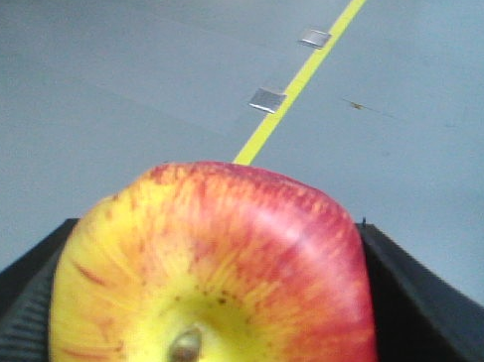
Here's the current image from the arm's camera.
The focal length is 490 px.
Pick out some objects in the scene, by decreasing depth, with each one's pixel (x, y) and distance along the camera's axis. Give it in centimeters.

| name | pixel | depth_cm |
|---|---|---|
| metal floor plate | [315, 39] | 211.8 |
| metal floor plate | [266, 100] | 187.1 |

